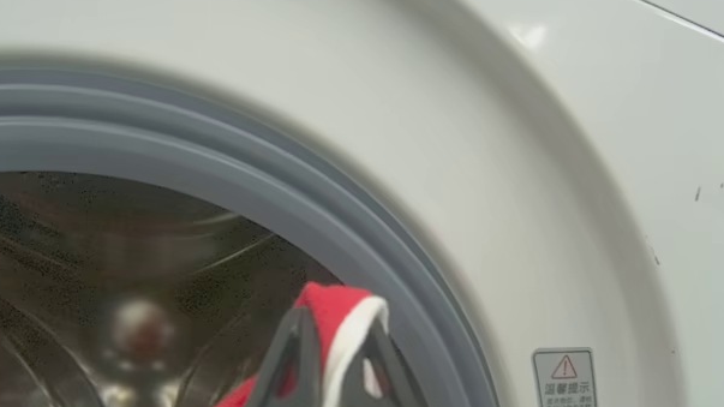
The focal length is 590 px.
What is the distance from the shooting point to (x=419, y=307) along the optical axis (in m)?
0.198

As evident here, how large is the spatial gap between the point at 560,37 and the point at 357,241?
9.7 cm

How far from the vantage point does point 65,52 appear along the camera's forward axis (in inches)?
6.76

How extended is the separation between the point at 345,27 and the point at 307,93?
0.025 metres

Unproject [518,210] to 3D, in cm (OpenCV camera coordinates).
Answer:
(5.6, 0.3, 21.5)

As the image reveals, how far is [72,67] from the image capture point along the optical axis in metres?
0.173

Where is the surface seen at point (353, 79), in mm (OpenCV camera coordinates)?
(-3, -40, 197)

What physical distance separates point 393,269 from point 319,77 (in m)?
0.067

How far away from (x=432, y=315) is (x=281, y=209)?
0.064m

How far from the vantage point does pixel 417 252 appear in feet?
0.661

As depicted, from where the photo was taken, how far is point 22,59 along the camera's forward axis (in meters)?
0.169

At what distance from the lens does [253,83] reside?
0.614 ft

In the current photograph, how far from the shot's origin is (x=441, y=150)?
206mm

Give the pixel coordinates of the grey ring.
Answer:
[41, 126]

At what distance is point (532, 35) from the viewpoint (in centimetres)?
20.4
